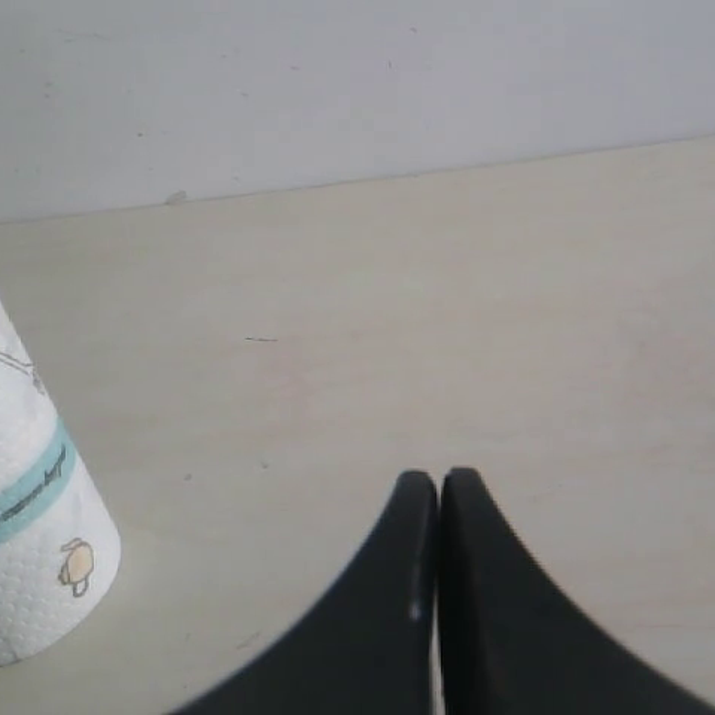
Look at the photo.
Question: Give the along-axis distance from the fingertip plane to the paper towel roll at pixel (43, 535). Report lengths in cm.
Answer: 14.7

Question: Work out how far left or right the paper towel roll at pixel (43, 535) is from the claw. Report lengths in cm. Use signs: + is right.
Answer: -15.6

